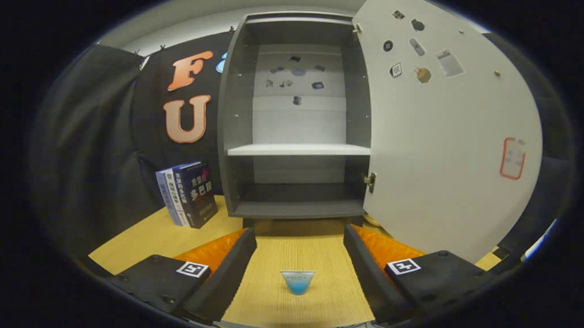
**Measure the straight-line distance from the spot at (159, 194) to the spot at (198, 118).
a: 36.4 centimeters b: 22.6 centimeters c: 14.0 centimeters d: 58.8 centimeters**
d

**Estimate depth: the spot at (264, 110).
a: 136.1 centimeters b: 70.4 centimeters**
b

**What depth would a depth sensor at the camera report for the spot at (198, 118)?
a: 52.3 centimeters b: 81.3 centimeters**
b

